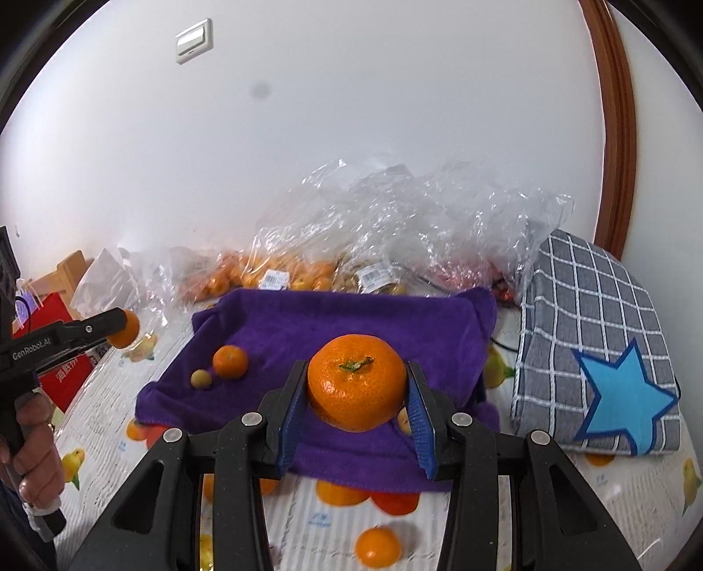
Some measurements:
Prompt: Which is closest to the camera between the towel @ <352, 316> and point <277, 262>?
Response: The towel @ <352, 316>

Prompt: How far away does point <346, 318> sit from the point where this was shot (millimeters)?
Response: 346 millimeters

Prompt: How far back from the lens is point <302, 464> (millimeters)?
Response: 179 millimeters

Prompt: Is point <185, 249> less than 600 millimeters away from where the picture was taken?
Response: Yes

